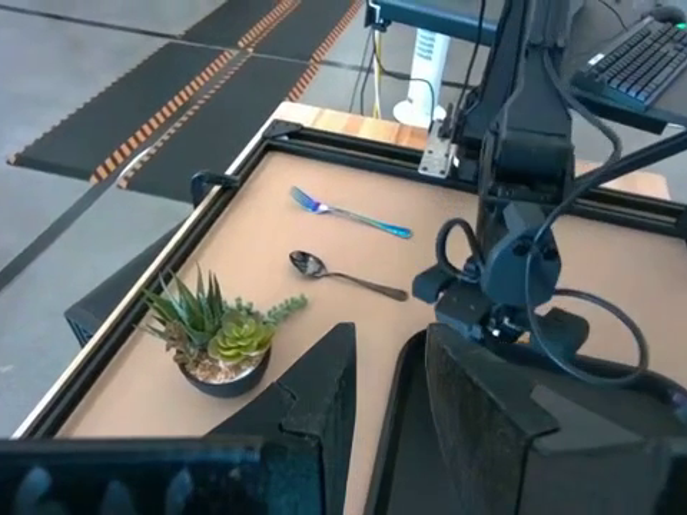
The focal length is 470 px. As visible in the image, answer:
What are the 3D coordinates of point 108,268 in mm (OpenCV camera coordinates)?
(-995, 46, 1967)

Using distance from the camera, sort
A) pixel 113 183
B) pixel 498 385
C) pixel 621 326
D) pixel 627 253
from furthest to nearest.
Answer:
pixel 113 183 > pixel 627 253 > pixel 621 326 > pixel 498 385

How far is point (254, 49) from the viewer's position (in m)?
3.577

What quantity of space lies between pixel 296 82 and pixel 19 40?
2.152 m

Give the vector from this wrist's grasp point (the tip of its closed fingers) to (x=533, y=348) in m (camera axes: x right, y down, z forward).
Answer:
(0.178, 0.071, 0.349)

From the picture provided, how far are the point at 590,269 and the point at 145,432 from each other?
27.54 inches

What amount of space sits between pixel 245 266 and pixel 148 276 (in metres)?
0.135

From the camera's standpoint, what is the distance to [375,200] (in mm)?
836

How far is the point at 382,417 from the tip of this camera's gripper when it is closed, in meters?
0.461

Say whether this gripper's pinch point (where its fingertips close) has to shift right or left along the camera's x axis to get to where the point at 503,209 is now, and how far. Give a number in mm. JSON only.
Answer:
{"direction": "right", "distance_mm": 132}

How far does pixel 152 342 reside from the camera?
1.936 ft

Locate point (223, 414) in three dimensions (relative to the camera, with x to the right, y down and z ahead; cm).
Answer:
(-13.6, 17.9, 52.7)

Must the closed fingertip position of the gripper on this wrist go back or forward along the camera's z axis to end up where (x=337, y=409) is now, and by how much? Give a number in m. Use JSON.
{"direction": "back", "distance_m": 0.039}

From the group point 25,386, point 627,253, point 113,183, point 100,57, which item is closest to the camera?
point 627,253

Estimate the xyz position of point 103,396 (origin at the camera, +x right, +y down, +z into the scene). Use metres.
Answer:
(-0.277, 0.162, 0.535)

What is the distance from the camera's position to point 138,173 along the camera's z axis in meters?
2.424

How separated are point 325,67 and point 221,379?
3301 millimetres

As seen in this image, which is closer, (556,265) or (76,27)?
(556,265)

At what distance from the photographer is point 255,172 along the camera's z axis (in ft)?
2.859

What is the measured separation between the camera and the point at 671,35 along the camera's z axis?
1396 mm

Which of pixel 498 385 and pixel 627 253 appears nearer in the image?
pixel 498 385

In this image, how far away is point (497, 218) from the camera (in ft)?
1.356

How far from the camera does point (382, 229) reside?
0.779 meters

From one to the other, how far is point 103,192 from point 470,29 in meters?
1.890

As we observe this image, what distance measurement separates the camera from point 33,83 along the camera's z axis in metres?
3.035

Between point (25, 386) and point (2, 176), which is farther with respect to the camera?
point (2, 176)

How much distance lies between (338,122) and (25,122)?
8.495 ft
